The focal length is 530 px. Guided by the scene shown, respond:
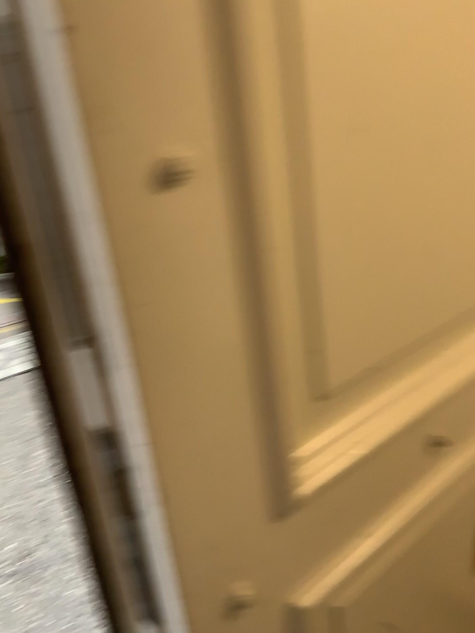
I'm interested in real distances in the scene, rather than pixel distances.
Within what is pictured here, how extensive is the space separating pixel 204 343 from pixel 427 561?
56cm

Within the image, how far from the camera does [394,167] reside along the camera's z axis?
0.57 metres

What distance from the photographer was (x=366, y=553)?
0.67 metres

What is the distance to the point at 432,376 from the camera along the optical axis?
611 millimetres

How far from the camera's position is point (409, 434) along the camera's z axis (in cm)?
61

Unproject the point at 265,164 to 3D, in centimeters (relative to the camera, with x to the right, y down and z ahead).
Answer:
(2, -13, 47)

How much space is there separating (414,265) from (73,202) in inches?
14.1

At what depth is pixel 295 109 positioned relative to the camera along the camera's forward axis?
50 centimetres

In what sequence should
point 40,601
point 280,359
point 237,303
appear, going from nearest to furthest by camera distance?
point 237,303, point 280,359, point 40,601

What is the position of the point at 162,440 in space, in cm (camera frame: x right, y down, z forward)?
(-6, 11, 46)

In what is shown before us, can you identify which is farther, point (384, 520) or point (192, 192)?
point (384, 520)

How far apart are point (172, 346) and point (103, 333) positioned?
0.06m

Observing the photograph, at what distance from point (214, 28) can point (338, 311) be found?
1.17ft

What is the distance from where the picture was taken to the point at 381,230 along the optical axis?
580 millimetres

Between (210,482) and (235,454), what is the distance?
0.11ft

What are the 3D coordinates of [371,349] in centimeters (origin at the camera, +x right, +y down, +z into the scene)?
(16, 4, 65)

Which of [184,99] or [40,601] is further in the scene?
[40,601]

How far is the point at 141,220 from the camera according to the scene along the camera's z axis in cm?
39

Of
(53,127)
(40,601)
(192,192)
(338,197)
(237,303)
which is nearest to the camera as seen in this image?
(53,127)

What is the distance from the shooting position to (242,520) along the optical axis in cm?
51

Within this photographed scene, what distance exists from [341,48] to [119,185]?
0.33 metres

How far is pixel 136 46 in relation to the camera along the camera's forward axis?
371mm
